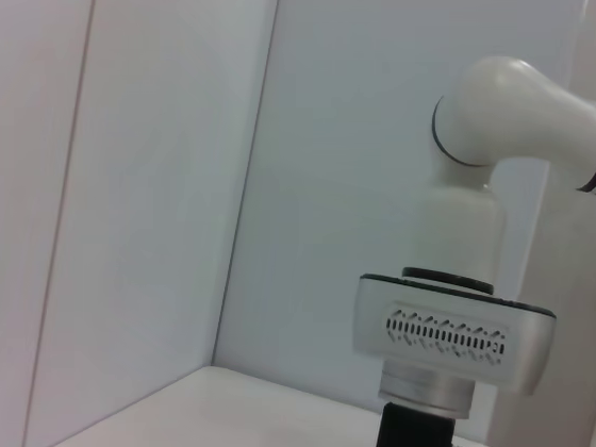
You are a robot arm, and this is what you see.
point (510, 293) distance to camera (centimetres): 82.8
point (302, 171) camera range (centimetres): 88.2
distance camera to point (175, 242) (centimetres): 75.6
z offset point (298, 68) from point (2, 299) (centimetres): 36.4
point (415, 143) distance from lens (centimetres): 83.8
range to point (545, 62) (centimetres): 79.4
Distance (point (2, 299), point (415, 143)) (centimetres): 52.8
